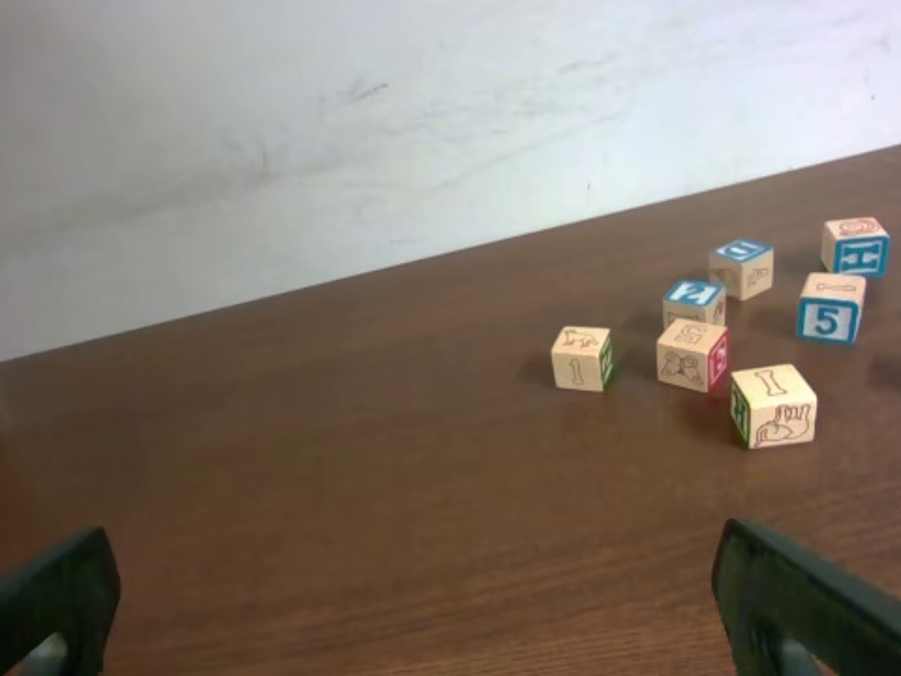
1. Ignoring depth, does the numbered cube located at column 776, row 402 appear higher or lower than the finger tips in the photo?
Higher
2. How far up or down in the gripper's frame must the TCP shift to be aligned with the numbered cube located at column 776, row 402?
Down: 0.087 metres
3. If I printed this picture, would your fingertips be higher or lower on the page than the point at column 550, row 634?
Higher
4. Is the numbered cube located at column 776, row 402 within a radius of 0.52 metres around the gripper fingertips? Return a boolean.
True
